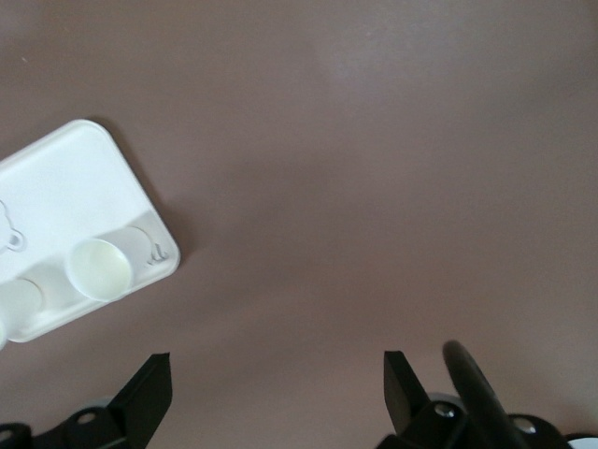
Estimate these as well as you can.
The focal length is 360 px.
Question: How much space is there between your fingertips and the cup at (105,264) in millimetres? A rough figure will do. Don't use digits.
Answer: Three hundred fifty-one millimetres.

